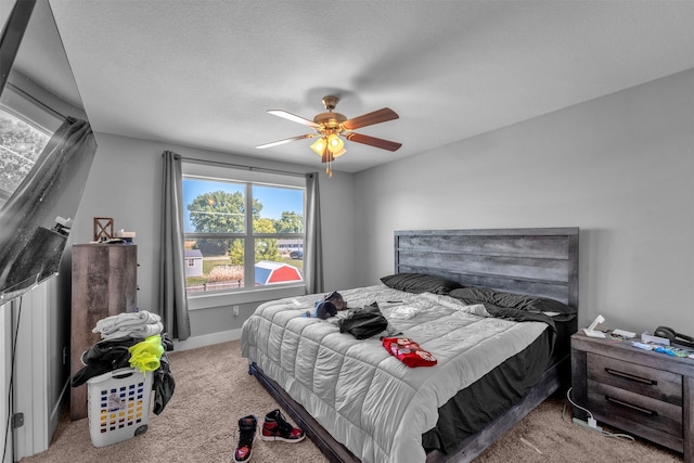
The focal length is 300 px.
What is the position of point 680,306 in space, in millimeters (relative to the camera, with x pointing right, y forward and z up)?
(2339, 2102, -525)

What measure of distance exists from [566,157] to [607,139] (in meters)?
0.30

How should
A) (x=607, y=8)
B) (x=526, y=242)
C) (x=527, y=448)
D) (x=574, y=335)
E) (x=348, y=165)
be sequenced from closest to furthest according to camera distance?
1. (x=607, y=8)
2. (x=527, y=448)
3. (x=574, y=335)
4. (x=526, y=242)
5. (x=348, y=165)

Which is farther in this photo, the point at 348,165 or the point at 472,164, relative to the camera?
the point at 348,165

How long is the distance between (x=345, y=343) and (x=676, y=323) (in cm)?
235

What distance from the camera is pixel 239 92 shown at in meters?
2.33

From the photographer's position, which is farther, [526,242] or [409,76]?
[526,242]

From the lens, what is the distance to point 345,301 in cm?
282

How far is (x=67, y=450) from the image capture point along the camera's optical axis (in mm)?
1890

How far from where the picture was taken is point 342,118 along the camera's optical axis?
7.39 ft

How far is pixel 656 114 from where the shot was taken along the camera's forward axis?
221 centimetres

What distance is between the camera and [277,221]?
4465 millimetres

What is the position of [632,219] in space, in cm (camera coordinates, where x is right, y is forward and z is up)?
(221, 231, 9)

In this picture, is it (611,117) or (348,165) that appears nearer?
(611,117)

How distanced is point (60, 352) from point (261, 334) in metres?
1.58

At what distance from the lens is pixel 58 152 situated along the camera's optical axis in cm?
92

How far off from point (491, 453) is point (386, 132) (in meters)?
2.84

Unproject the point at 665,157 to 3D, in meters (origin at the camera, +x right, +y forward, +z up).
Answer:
(2.31, 2.18, 0.54)

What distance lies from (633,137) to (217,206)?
429cm

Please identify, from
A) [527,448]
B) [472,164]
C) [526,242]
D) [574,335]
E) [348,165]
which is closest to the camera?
[527,448]

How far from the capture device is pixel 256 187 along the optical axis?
4.25 m

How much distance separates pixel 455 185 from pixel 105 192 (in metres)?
3.91

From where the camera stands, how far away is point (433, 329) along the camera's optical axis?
2.18 metres
